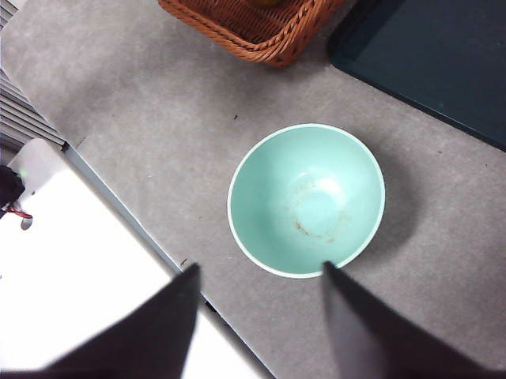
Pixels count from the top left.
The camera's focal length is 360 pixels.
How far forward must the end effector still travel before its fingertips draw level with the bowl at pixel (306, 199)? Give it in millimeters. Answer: 191 mm
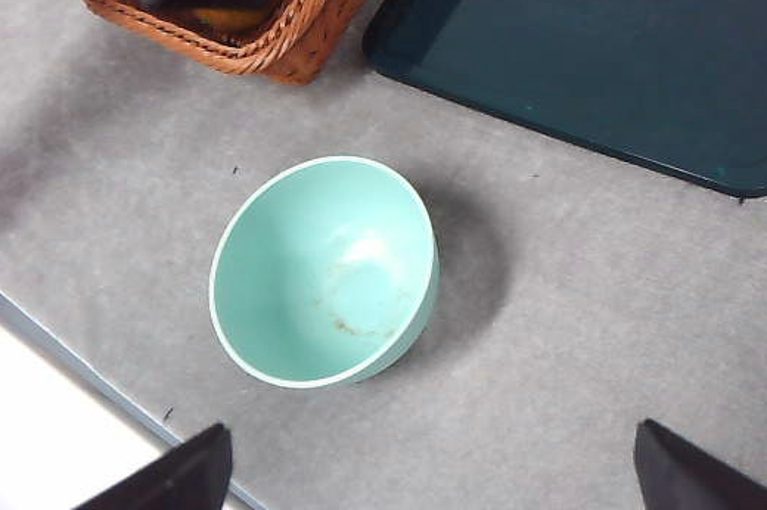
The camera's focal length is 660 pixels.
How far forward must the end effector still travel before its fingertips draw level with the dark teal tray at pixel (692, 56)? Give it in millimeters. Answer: 269 mm
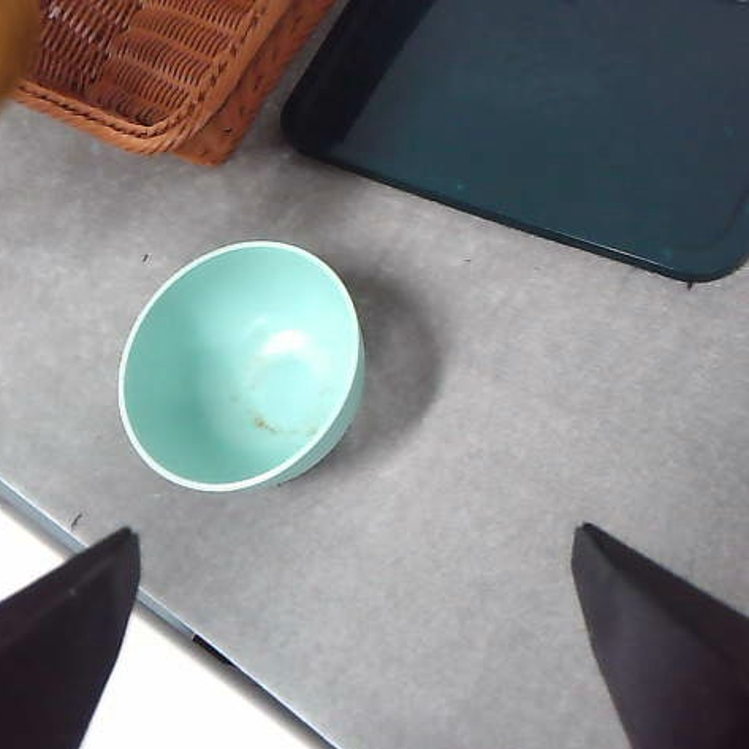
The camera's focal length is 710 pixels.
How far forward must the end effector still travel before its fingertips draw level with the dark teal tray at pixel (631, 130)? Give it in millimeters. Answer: 270 mm
